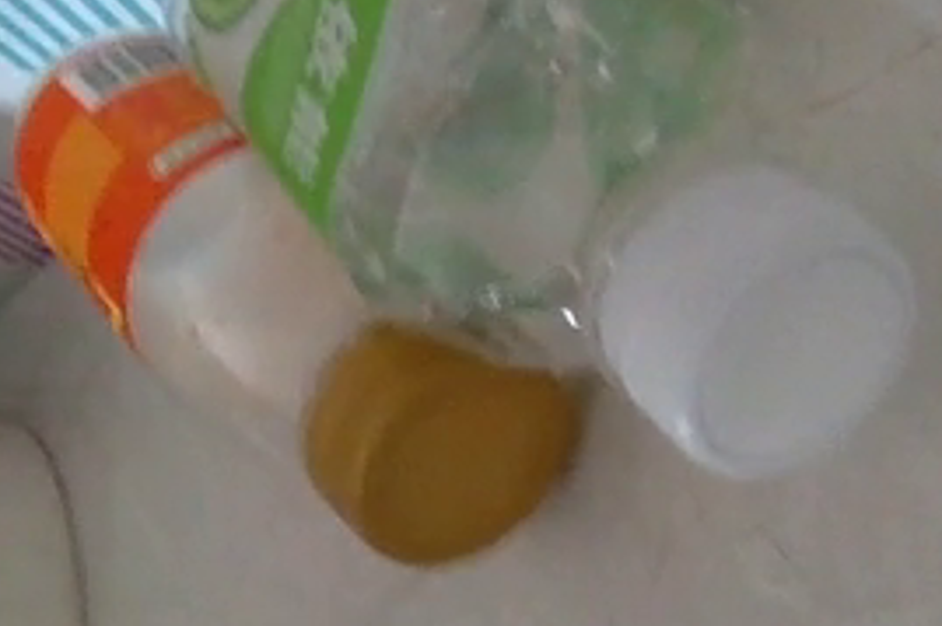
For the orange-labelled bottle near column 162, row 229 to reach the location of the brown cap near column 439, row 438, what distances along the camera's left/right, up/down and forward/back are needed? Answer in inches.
right 2.1 in, down 1.4 in, back 1.5 in
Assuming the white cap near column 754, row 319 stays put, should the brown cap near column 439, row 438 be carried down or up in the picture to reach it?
up
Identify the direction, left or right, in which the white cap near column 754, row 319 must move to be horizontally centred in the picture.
left
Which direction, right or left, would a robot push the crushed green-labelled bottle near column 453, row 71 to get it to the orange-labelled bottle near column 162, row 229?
left
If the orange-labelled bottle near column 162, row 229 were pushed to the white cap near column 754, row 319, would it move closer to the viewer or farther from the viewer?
closer
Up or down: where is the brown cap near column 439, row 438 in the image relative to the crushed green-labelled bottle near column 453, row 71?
down
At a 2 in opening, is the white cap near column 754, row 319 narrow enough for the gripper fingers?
yep
